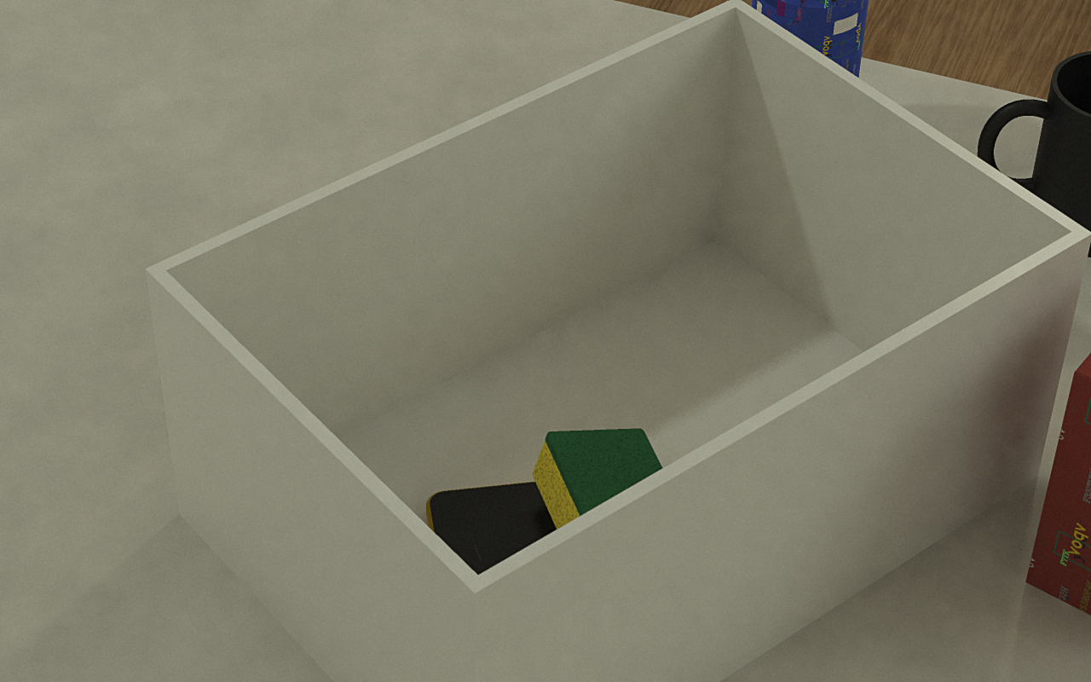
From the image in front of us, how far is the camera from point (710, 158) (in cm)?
131.6

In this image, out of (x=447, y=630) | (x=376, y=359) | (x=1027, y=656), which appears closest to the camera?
(x=447, y=630)

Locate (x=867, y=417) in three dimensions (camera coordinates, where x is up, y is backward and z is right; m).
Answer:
(-0.036, -1.067, 0.151)

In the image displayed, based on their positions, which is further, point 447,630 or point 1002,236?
point 1002,236

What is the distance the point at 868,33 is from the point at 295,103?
1.44m

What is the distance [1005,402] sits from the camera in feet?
3.78

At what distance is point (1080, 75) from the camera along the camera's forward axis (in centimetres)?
135.4

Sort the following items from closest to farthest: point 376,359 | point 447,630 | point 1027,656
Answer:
point 447,630 → point 1027,656 → point 376,359

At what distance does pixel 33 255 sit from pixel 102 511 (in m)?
0.22

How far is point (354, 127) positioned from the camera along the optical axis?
144.9 centimetres

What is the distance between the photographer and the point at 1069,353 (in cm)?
129.9

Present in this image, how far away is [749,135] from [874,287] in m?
0.12

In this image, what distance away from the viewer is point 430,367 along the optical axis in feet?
4.12

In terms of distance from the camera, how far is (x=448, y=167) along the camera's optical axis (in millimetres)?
1173

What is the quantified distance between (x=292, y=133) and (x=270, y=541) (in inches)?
16.19

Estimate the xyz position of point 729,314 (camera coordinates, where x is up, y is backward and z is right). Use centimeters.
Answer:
(1.5, -131.5, 10.6)

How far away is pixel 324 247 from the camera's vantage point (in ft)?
3.76

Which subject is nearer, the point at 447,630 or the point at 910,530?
the point at 447,630

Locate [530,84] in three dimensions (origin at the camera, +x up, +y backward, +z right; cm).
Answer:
(16.8, -148.5, -1.0)

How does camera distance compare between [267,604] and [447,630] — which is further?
[267,604]

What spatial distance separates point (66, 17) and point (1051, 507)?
2.520 ft

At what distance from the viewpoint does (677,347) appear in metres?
1.29

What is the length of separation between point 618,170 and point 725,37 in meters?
0.10
